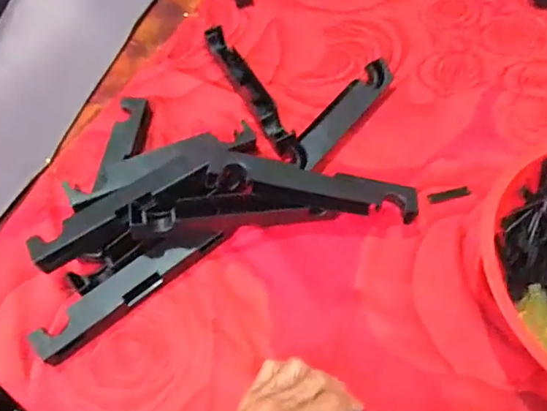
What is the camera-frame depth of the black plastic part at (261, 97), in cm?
53.4
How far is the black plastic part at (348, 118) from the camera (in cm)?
51.5
